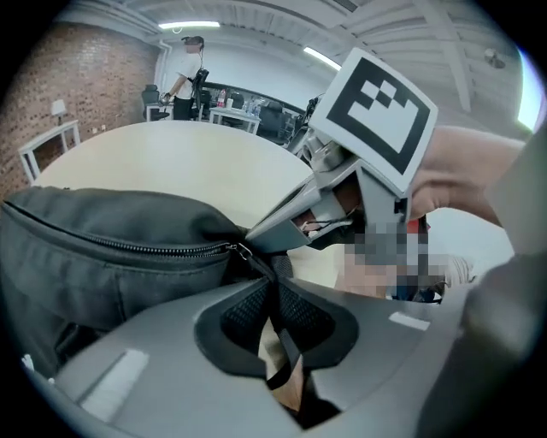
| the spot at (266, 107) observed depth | 2.07 m |
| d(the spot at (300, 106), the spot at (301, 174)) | 4.27 m |
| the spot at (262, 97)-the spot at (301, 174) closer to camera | the spot at (301, 174) |
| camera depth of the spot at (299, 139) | 1.53 m |
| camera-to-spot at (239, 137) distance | 0.56 m |
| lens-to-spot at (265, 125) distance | 2.24 m |
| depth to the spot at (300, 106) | 3.18 m |
